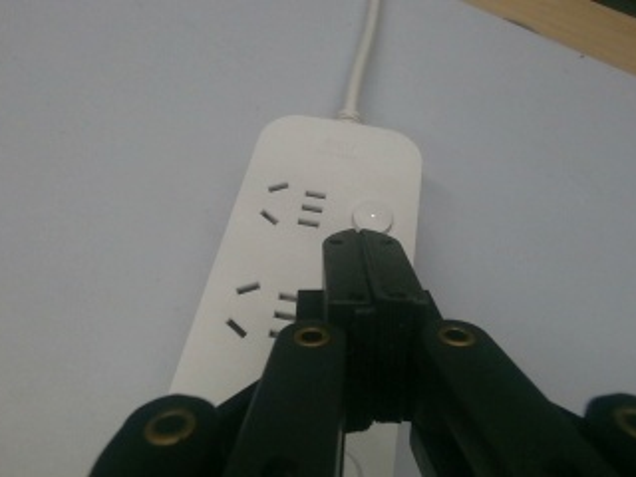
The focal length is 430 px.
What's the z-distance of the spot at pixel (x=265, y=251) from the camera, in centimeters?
Approximately 14.8 centimeters
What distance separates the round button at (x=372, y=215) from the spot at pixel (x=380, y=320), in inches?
Approximately 3.4 inches
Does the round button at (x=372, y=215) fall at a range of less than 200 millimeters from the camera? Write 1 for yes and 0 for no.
1
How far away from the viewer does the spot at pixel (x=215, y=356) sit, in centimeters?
Approximately 12.9 centimeters
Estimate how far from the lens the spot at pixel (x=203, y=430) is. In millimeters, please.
Approximately 56 millimeters
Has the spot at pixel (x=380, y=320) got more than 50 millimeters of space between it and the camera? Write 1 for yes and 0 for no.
1
